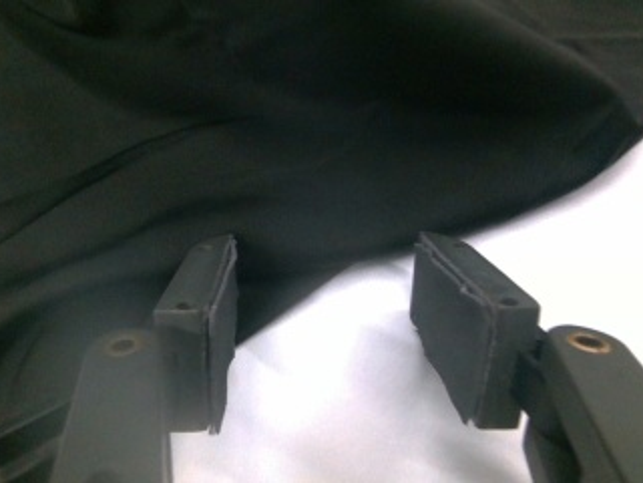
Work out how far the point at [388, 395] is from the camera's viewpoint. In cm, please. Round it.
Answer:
11 cm
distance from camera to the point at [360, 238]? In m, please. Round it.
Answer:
0.11 m
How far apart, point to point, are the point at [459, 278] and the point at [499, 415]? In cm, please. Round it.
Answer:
2 cm
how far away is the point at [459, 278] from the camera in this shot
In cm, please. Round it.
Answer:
8 cm
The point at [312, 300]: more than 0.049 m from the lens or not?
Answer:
Yes
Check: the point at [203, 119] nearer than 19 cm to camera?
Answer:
Yes
